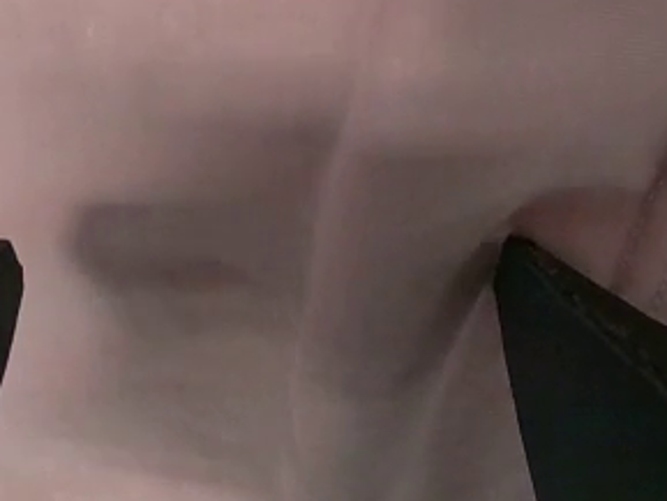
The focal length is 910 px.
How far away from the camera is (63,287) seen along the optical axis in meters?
0.172

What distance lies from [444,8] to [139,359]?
0.295ft

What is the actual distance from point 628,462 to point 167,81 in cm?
9.2

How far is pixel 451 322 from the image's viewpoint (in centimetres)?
15.4

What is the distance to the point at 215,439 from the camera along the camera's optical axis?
180mm

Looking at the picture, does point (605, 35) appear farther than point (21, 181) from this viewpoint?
No

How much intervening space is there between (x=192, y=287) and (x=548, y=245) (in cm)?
6.4

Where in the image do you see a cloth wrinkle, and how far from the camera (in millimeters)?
(365,359), 158 millimeters

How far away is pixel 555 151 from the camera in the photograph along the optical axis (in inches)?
5.33

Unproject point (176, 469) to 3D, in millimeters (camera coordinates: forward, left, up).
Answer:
(186, 32, -44)

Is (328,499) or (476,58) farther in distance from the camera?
(328,499)

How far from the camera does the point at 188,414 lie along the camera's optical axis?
0.179m

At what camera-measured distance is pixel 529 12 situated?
5.05 inches

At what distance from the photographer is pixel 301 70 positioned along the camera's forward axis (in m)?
0.142

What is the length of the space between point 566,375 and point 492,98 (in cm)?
4.1

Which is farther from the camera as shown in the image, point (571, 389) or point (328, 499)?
point (328, 499)

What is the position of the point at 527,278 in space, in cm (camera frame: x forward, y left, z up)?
(13.7, -2.9, -0.4)

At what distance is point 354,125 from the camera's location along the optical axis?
0.142 metres
